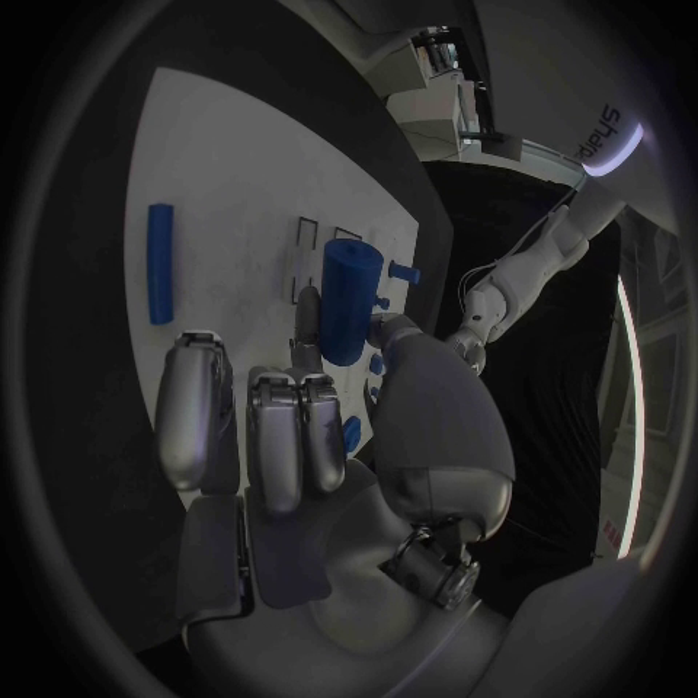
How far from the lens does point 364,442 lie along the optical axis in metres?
0.402

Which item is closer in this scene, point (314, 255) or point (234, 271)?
point (234, 271)

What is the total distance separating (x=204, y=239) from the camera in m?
0.095

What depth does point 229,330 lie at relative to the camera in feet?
0.411

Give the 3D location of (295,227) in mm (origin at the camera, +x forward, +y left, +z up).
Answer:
(143, 38, 77)

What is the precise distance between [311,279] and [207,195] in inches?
3.72

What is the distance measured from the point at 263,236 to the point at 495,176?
1.478m

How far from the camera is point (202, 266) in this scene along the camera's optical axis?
0.326ft

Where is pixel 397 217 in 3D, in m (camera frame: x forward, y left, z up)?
(0.258, -0.079, 0.154)

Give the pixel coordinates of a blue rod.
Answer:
(162, 262)

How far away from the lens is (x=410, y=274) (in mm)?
246

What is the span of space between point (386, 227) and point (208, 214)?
0.697 feet

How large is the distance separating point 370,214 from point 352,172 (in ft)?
0.157

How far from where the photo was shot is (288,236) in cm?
14.1

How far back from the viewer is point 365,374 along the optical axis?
304 millimetres

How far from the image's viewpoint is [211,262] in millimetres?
103

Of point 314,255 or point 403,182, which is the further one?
point 403,182
